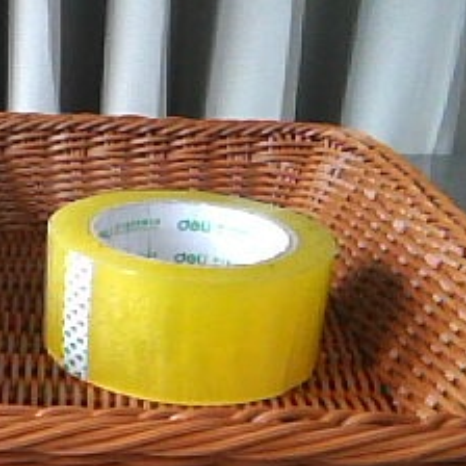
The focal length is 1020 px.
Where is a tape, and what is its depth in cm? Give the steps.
Pixel: (188, 294)
Opposite edges: (45, 290), (326, 303)
Apparent size = √((326 - 45)² + (303 - 290)²) = 281 px
Physical size ≈ 10.5 cm
Depth = focal length · physical size / apparent size = 1020 · 10.5 / 281 = 38.1 cm
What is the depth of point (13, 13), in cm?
72.2
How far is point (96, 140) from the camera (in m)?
0.529
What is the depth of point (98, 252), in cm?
36.4
